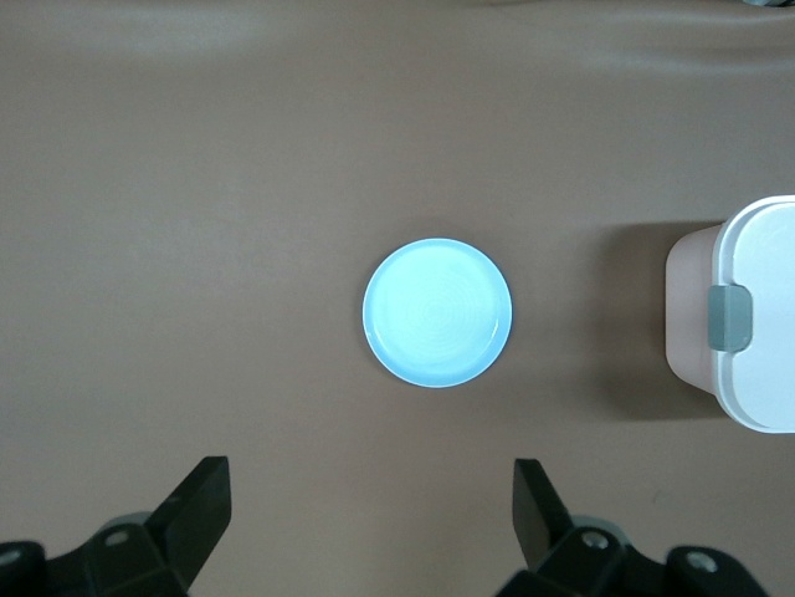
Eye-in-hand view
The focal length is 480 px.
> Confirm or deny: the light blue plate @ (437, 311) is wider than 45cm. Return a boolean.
False
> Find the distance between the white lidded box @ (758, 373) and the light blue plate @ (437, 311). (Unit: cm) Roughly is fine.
34cm
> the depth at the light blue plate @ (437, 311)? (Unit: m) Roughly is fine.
0.61m
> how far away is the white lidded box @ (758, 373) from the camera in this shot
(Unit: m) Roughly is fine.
0.47m
